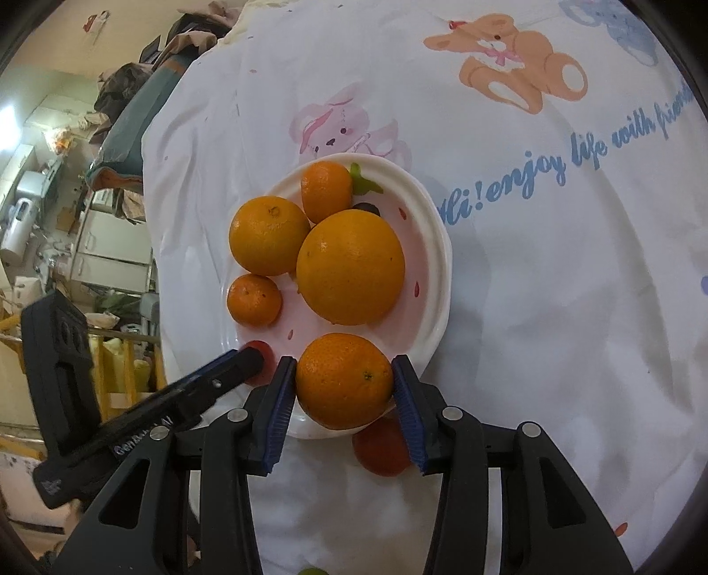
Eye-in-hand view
### How far should the jaws open to grab the large orange @ <350, 260>?
a) 5.7cm b) 2.7cm
a

### How far away does the red tomato @ <379, 446> sit from the point where this was shot?
a) 54.5cm b) 26.7cm c) 13.1cm
c

